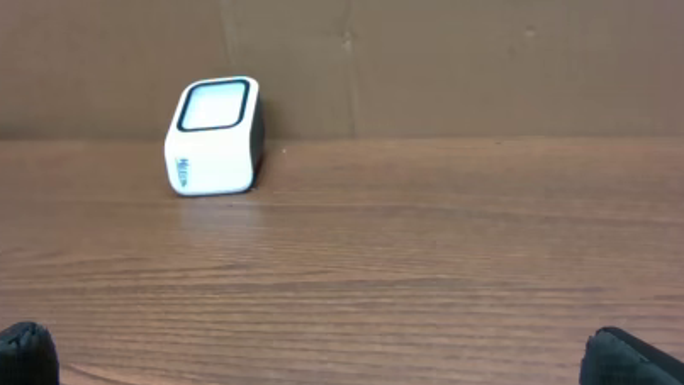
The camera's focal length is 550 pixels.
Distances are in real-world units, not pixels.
spatial distance the point at x=67, y=328 to the point at x=469, y=77: 0.451 meters
sensor-to-point at x=364, y=7 distance: 0.585 meters
depth of the point at x=308, y=379: 0.342 meters
the point at x=67, y=328 or the point at x=404, y=63 nearer camera: the point at x=67, y=328
the point at x=487, y=24 distance to camera: 0.563 meters
the point at x=467, y=0 distance from lens: 0.556 meters
